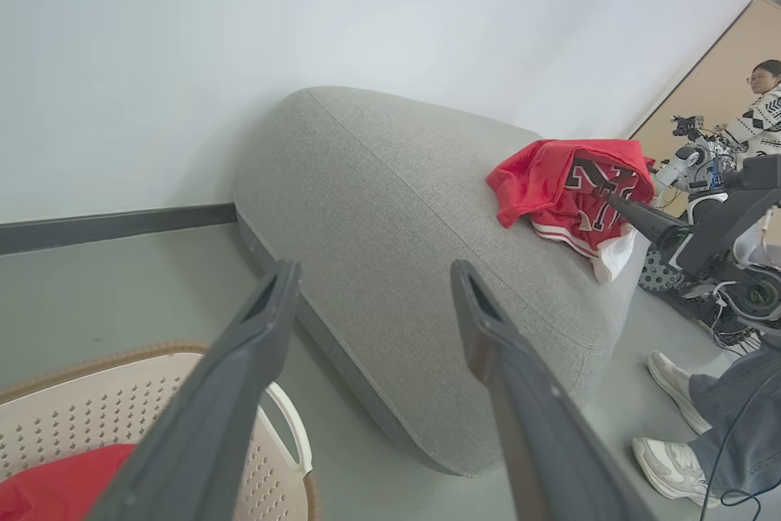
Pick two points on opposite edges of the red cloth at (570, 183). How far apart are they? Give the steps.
Real span ≈ 12.3 cm
Edge pixels: (570, 140), (570, 244)
Span in the image = 244 − 140 = 104 px
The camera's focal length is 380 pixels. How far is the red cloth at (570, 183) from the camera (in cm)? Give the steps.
Depth = focal length × real span / span in the image = 380 × 12.3 / 104 = 44.9 cm
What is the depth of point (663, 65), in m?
1.928
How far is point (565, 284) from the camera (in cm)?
41.3
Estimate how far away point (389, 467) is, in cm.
55.1
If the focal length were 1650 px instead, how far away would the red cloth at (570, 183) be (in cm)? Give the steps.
Depth = focal length × real span / span in the image = 1650 × 12.3 / 104 = 195.1 cm
